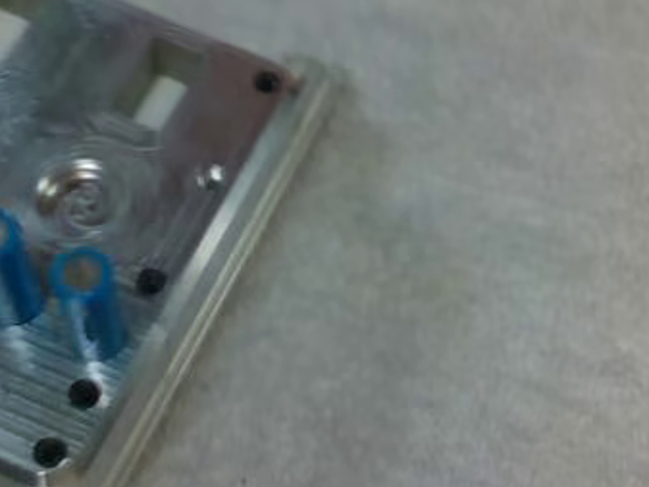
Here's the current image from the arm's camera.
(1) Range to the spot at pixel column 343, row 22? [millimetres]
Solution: About 539 mm.
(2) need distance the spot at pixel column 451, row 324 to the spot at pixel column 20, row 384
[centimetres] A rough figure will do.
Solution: About 17 cm.
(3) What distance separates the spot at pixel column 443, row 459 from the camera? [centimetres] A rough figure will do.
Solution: About 44 cm.
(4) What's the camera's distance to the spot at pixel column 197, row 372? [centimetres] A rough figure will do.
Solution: About 45 cm.
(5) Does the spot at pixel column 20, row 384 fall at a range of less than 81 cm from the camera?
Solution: Yes.
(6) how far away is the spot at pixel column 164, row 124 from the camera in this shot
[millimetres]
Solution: About 437 mm.
